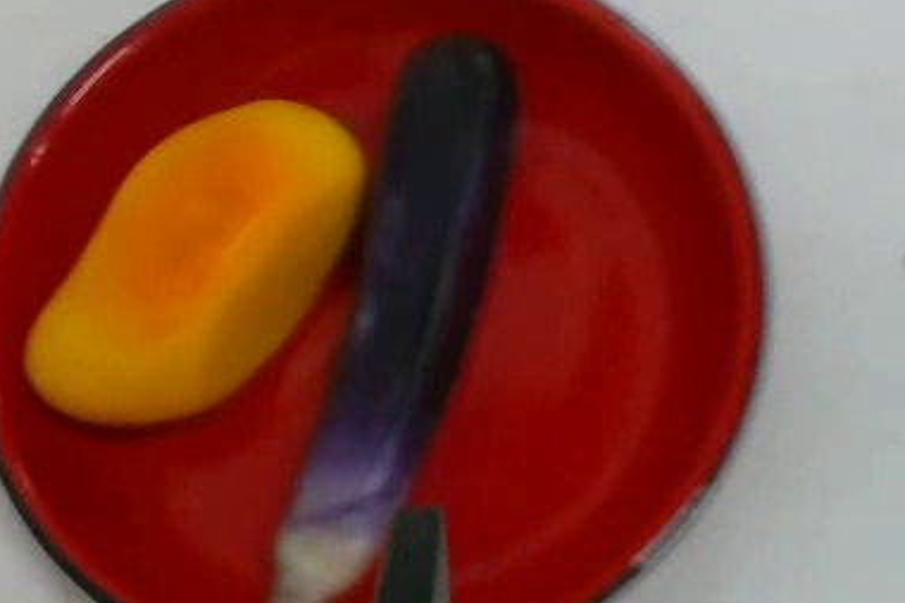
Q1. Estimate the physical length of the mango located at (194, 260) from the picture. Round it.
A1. About 11 cm.

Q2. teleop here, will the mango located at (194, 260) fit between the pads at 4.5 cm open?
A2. No.

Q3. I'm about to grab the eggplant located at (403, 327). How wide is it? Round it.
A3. About 3 cm.

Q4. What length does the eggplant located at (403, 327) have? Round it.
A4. About 18 cm.

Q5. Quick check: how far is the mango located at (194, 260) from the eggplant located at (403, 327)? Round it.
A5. About 6 cm.

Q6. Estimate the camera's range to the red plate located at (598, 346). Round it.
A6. About 45 cm.

